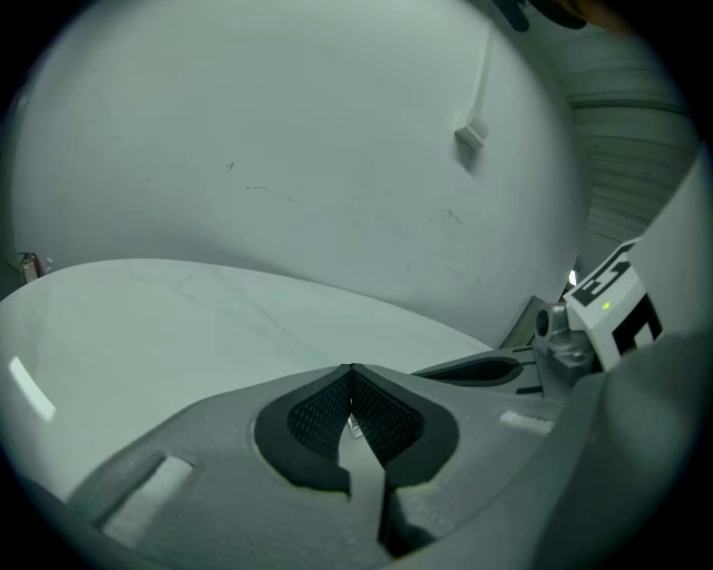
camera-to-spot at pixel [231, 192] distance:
0.297 m
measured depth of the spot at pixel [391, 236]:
0.426 m
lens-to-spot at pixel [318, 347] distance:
0.232 m
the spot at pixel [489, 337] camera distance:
0.783 m
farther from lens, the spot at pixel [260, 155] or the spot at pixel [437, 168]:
the spot at pixel [437, 168]
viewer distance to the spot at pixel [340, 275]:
0.436 m
